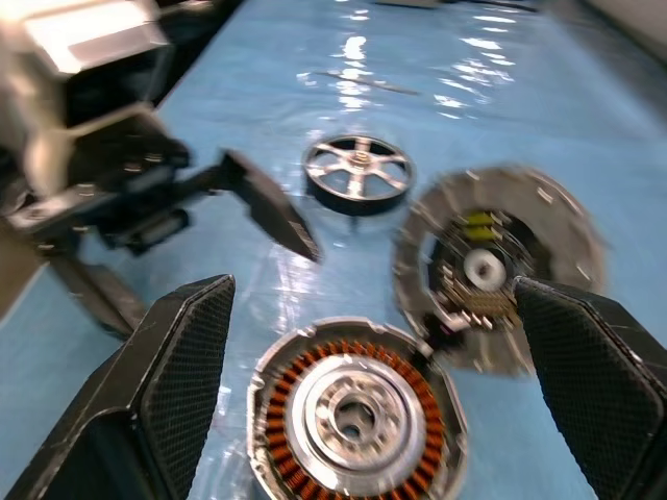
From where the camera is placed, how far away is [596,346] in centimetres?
7.1

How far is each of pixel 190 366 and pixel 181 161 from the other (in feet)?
0.430

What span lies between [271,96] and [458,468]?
384 mm

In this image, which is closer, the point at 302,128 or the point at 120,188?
the point at 120,188

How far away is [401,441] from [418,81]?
1.454 feet

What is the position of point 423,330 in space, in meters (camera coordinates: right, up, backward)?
(0.047, -0.038, -0.199)

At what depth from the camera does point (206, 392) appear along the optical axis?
0.269 ft

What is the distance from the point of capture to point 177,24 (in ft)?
0.529

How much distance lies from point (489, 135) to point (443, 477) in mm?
355

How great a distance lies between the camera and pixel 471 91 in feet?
1.621

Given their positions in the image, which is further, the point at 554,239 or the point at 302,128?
the point at 302,128

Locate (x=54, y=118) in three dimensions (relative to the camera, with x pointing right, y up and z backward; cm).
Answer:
(-10.1, 5.0, -15.0)

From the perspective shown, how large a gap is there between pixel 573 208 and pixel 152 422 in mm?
158

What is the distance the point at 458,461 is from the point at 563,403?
0.103 metres

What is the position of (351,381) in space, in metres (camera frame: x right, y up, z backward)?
(0.012, -0.059, -0.189)

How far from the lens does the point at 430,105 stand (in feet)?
1.495

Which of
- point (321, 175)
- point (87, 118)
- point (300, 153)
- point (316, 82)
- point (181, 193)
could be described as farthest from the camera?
point (316, 82)

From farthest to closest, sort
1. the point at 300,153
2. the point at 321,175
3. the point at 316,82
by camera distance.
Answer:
the point at 316,82 > the point at 300,153 > the point at 321,175

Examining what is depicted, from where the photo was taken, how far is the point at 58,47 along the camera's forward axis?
12.4cm

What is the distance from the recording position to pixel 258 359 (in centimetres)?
22.1

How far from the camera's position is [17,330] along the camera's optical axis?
0.218m

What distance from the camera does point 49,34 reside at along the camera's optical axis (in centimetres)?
12.3

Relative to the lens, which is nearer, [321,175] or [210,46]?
[321,175]
